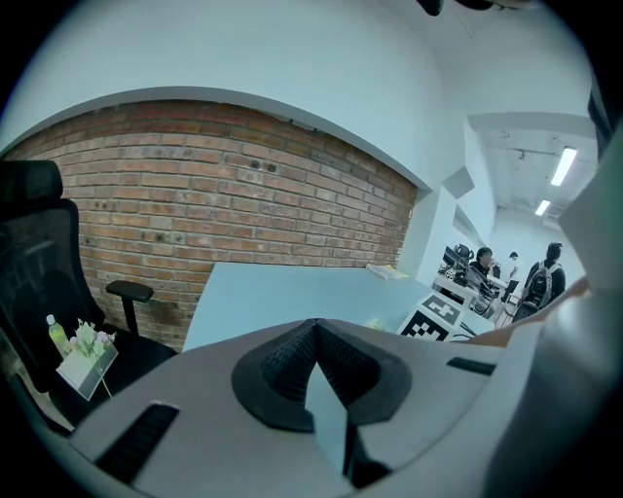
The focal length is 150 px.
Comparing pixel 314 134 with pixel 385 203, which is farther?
pixel 385 203

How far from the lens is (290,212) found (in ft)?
2.20

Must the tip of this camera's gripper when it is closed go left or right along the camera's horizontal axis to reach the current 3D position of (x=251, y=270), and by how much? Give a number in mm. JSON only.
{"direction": "left", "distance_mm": 274}

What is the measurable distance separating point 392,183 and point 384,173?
106 millimetres

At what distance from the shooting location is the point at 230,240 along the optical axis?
596mm

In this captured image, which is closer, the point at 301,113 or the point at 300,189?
the point at 301,113

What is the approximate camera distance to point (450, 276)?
1.06 m

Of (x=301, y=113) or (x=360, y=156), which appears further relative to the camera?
(x=360, y=156)

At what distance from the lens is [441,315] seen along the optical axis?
142 millimetres

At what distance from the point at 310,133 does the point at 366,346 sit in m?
0.78

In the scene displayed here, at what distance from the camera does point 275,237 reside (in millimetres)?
676

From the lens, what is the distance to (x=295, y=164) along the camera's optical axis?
613 millimetres

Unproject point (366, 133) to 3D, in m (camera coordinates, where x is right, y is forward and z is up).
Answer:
(0.240, 0.552, 0.515)

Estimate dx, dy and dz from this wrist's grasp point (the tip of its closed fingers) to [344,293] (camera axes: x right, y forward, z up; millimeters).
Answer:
(116, 470, -138)

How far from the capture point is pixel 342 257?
86.5 cm

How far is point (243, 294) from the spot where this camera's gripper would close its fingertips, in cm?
41.2

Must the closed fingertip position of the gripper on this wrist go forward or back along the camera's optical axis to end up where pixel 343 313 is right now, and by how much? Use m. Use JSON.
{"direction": "forward", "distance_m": 0.336}

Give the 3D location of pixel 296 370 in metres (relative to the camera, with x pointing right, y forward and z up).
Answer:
(-0.011, 0.078, -0.079)

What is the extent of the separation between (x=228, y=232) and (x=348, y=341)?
2.144 ft

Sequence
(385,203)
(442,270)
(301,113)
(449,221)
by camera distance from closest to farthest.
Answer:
1. (301,113)
2. (385,203)
3. (449,221)
4. (442,270)

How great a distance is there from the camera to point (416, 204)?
1.00 metres

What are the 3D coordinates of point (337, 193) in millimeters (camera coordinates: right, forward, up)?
(122, 735, 280)

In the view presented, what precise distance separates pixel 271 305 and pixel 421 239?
1.10 meters

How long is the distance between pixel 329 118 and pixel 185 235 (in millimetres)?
767

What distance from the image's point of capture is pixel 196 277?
22.37 inches

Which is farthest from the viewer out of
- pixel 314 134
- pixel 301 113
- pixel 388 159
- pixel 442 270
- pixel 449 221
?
pixel 442 270

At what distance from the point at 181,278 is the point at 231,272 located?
0.939 ft
